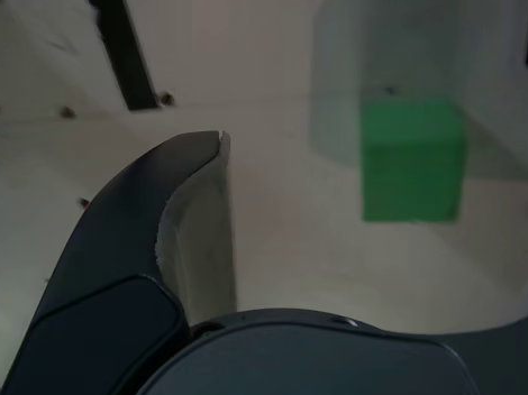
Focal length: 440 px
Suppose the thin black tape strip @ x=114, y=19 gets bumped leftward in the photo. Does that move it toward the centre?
no
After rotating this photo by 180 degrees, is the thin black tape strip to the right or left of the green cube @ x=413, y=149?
right
